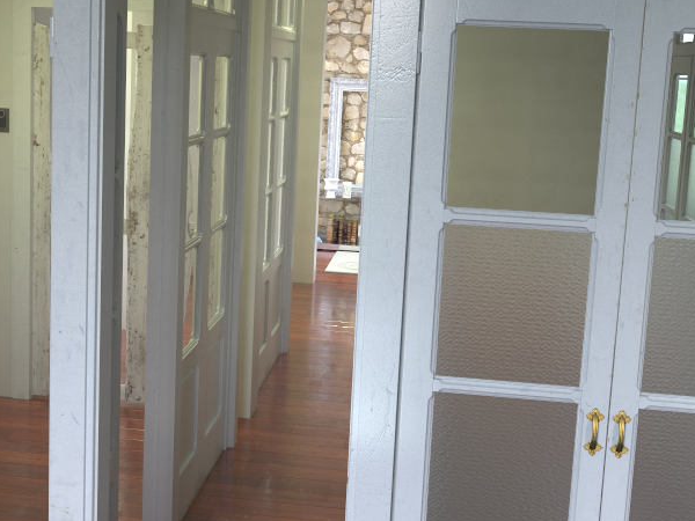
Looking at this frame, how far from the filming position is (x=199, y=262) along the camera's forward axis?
14.5 ft

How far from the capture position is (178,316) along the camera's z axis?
3918 mm

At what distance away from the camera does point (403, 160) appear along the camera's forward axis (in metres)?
2.50

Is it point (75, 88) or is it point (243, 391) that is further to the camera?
point (243, 391)

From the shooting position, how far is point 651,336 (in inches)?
100

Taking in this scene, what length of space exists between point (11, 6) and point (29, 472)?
8.03 ft

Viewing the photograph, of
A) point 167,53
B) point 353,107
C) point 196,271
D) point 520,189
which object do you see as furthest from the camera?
point 353,107

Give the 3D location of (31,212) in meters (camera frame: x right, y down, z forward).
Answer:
(-1.74, -0.26, 5.59)

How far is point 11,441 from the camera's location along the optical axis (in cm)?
515

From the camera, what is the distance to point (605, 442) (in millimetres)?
2590

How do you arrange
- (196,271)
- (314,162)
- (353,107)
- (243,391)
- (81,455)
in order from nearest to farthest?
(81,455) < (196,271) < (243,391) < (314,162) < (353,107)

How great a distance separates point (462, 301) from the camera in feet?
8.45

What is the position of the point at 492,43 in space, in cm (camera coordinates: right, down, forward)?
(35, -52, 245)

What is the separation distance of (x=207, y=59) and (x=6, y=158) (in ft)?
6.04

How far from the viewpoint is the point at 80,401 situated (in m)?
2.70

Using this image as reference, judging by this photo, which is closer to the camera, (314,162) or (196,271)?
(196,271)

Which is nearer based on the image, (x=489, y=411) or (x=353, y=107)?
(x=489, y=411)

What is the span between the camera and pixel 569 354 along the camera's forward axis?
101 inches

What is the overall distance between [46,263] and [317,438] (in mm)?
1783

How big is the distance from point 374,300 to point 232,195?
2.51 m

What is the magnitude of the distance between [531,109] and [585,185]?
0.23 meters

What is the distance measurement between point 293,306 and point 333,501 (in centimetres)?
369

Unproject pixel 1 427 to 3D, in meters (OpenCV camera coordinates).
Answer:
(-1.80, 0.87, 5.33)
